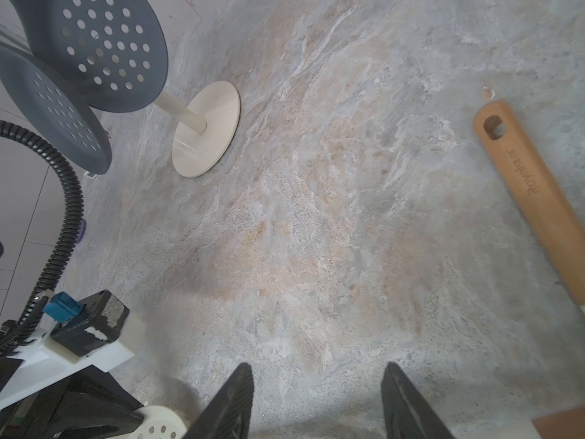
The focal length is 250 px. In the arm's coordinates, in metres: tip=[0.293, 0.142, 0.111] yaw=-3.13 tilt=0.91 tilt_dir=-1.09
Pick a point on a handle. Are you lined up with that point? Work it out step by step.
Handle: pixel (562, 233)
Spot straight below the gripper: (386, 349)
Offset right in the image ≈ 0.106 m
Offset up in the image ≈ 0.062 m
Image right, in the arm's axes = (cos(yaw), sin(yaw)) = (cos(-3.13), sin(-3.13)) = (-1.000, -0.012)
Image up, in the arm's axes = (-sin(yaw), cos(yaw)) = (0.012, -1.000)
Move = offset right × image right + offset up × image up = 0.106 × (-1.000, -0.012) + 0.062 × (0.012, -1.000) = (-0.105, -0.063) m
New position = tip + move = (0.293, 0.142) + (-0.105, -0.063) = (0.188, 0.079) m
Length of the move = √((-0.105)² + (-0.063)²) = 0.122 m
Lined up (within 0.02 m)? 0.122 ≥ 0.02, so no
